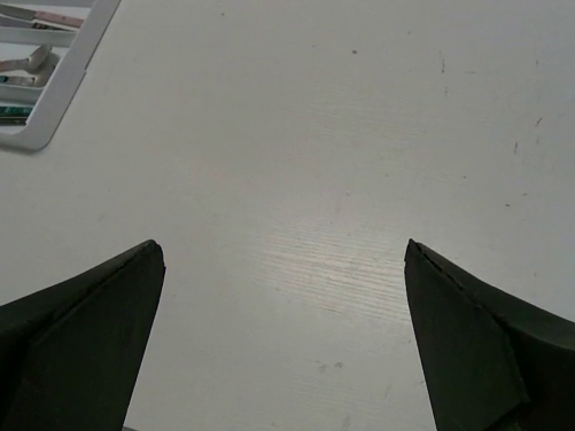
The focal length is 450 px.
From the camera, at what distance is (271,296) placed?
0.471 meters

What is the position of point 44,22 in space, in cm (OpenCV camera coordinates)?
(-38.0, -30.2, 69.9)

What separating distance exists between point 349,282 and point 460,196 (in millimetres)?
149

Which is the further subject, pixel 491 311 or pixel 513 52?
pixel 513 52

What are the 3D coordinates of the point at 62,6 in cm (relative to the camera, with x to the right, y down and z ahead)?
(-35.7, -33.3, 70.9)

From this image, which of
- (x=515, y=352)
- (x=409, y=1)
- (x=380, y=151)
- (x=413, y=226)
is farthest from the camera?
(x=409, y=1)

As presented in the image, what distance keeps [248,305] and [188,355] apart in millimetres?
79

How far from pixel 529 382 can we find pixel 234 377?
0.413 m

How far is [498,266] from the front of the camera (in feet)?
1.423

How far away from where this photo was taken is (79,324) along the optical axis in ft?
0.313

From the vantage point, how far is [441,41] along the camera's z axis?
0.544 m

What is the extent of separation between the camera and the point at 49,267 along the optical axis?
1.771 feet

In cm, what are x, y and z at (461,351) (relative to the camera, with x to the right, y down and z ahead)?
(3.8, 3.0, 9.7)

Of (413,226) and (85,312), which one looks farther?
(413,226)

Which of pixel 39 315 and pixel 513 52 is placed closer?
pixel 39 315

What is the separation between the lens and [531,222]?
0.442 m

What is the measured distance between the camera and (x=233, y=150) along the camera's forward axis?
547 millimetres

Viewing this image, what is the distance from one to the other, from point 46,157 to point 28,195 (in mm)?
56

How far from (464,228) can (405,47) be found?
0.808 ft

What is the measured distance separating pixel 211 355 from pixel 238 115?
28.9 cm

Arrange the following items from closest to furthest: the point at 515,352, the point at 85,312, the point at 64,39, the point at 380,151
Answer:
the point at 515,352, the point at 85,312, the point at 380,151, the point at 64,39

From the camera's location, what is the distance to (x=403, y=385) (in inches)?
16.29

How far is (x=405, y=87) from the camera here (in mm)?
530
